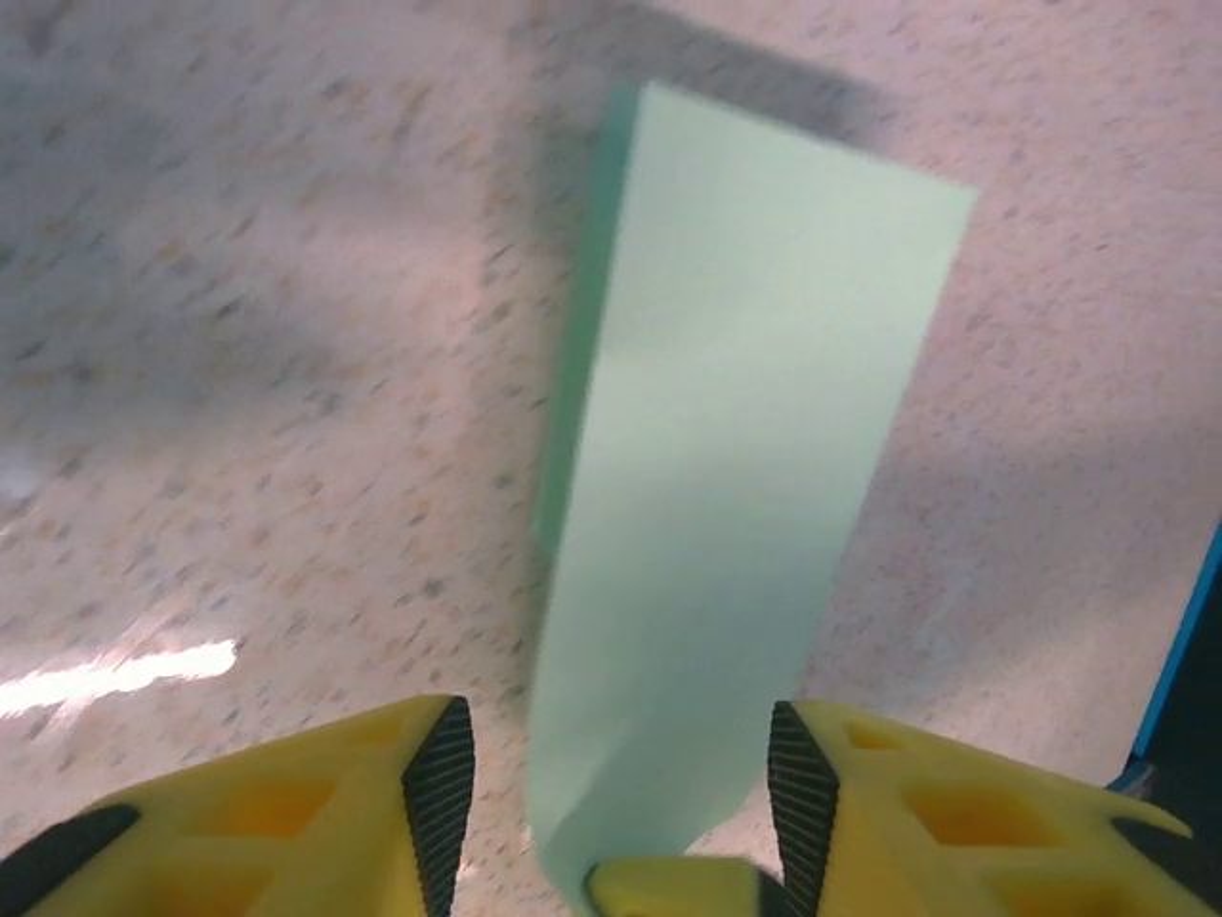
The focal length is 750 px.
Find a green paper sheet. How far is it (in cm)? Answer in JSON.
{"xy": [760, 268], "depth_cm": 15.0}
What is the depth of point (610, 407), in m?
0.153
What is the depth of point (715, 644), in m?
0.190
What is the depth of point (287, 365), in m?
0.124
